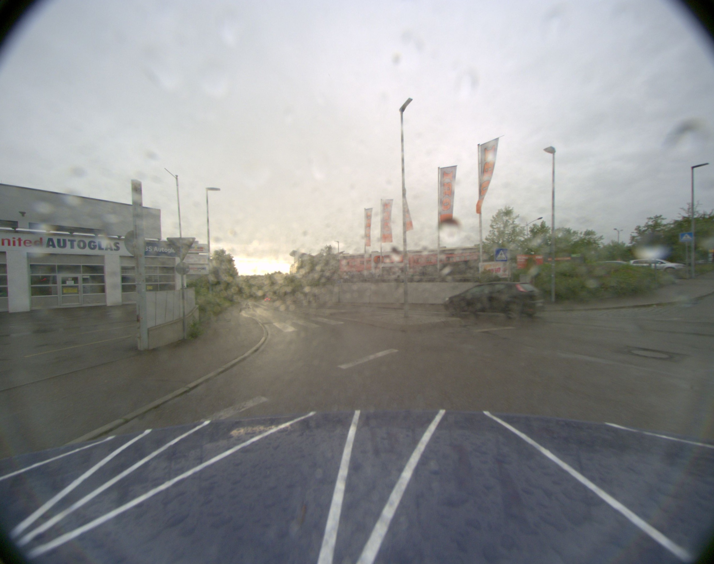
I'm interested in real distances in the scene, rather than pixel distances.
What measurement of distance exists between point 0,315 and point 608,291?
32947mm

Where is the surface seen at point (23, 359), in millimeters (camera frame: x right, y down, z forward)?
(-7595, 1693, 5683)

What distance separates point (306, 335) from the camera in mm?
9027

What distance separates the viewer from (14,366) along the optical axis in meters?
5.25

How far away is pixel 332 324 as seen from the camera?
1147cm

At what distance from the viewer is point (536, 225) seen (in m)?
41.6

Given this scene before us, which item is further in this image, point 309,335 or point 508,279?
point 508,279

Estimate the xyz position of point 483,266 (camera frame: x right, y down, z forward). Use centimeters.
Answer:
(785, -112, 1576)

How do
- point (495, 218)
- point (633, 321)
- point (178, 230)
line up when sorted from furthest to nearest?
1. point (495, 218)
2. point (178, 230)
3. point (633, 321)

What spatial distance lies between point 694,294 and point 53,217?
48963 millimetres

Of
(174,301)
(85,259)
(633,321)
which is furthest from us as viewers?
(85,259)

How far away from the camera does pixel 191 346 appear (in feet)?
25.0

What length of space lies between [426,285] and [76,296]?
939 inches

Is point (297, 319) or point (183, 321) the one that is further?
point (297, 319)

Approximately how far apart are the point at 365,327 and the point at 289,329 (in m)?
3.47

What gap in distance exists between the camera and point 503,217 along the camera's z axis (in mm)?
34602

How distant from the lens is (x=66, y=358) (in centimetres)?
569

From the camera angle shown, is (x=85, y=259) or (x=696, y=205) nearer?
(x=85, y=259)

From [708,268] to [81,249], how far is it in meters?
49.7

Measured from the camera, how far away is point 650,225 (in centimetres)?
4848

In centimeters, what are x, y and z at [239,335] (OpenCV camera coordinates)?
(-473, 200, 995)

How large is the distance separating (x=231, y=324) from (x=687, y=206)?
117 ft

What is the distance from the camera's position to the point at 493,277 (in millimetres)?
14871
